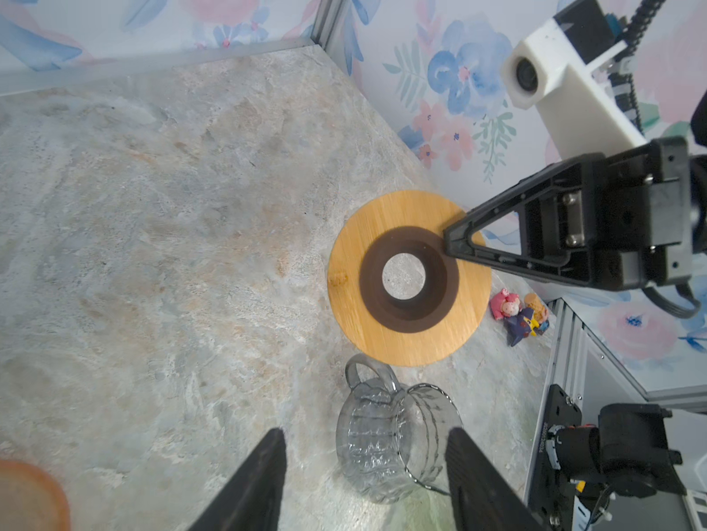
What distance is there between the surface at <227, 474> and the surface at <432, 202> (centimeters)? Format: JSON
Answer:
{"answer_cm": 26.8}
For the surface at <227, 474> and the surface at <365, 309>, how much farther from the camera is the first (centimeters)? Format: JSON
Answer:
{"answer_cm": 7.5}
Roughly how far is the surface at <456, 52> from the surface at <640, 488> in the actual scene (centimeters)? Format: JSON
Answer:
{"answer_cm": 64.3}
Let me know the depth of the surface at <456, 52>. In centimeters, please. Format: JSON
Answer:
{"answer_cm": 52.0}
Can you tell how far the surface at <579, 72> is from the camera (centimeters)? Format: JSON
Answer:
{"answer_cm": 15.7}
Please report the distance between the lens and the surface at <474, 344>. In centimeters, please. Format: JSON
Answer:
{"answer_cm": 45.3}
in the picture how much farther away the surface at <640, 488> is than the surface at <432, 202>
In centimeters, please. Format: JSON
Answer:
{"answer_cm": 14.0}
